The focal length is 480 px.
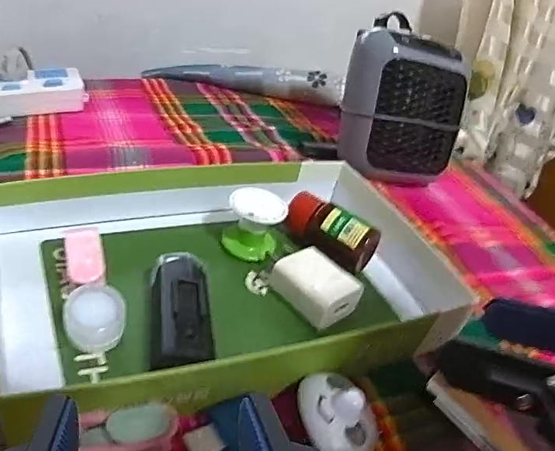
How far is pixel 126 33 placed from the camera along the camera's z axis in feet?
2.066

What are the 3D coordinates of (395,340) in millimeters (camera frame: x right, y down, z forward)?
(59, 53, 225)

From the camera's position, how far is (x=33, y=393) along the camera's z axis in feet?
0.447

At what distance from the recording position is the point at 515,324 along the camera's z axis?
0.186 m

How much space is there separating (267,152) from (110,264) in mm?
196

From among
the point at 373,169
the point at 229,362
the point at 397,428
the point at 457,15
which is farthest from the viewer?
the point at 457,15

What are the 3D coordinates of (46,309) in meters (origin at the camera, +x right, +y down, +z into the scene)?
(-0.112, 0.040, 0.211)

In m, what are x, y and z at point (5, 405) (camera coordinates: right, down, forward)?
(-0.090, 0.060, 0.133)

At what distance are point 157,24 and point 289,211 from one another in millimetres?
478

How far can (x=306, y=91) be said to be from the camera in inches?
21.88

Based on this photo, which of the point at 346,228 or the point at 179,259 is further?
the point at 346,228

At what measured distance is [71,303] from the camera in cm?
19.3

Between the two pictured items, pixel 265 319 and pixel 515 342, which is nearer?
pixel 515 342

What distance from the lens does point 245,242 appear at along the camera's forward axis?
0.284m

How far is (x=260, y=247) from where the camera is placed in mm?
286

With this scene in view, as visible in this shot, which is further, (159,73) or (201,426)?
(159,73)

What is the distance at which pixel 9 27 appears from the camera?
54.2 centimetres

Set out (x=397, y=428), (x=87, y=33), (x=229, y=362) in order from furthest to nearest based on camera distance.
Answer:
(x=87, y=33)
(x=397, y=428)
(x=229, y=362)

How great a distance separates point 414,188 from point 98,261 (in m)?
0.318

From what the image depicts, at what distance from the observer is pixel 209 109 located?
0.493 metres

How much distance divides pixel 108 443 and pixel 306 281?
13.3 centimetres

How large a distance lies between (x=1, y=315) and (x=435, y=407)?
22.3 cm

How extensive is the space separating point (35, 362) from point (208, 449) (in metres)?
0.087
